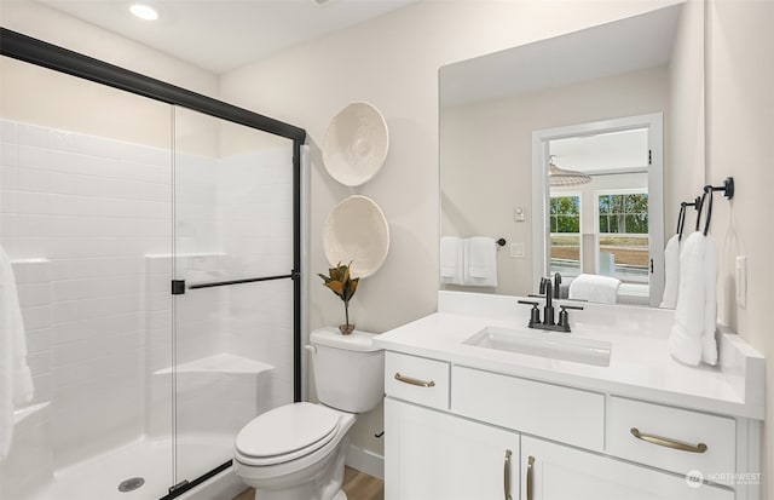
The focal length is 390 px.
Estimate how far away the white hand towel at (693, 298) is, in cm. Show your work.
Opposite edges: (692, 232), (694, 367)
Actual size ≈ 37.0 cm
Apparent size = √((694 − 692)² + (367 − 232)²) = 135 px
Depth = focal length × actual size / apparent size = 390 × 37.0 / 135 = 106.9 cm
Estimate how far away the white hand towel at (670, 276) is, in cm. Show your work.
Opposite edges: (674, 234), (668, 308)
Actual size ≈ 26.6 cm
Apparent size = √((674 − 668)² + (308 − 234)²) = 74 px
Depth = focal length × actual size / apparent size = 390 × 26.6 / 74 = 140.2 cm
